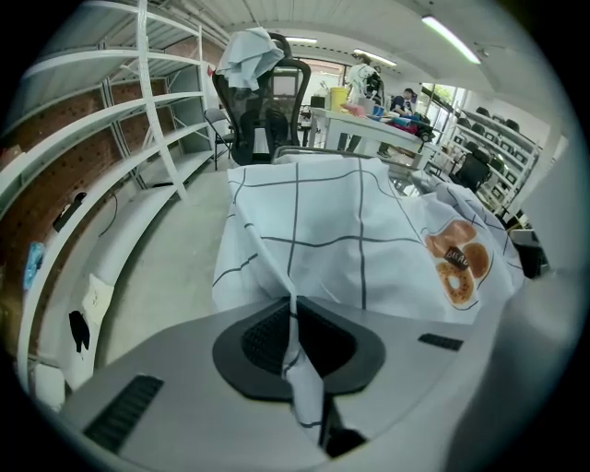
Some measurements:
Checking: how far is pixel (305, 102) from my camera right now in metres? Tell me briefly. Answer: Looks like 3.87 meters.
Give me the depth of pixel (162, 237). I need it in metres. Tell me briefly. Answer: About 0.92 meters.
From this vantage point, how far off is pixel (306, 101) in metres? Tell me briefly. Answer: Roughly 3.83 meters from the viewpoint.
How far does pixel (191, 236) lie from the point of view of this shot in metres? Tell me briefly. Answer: That's 0.95 meters.
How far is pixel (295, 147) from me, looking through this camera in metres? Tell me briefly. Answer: Approximately 0.37 meters.
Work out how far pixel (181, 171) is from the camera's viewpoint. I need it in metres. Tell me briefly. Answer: About 1.31 meters.
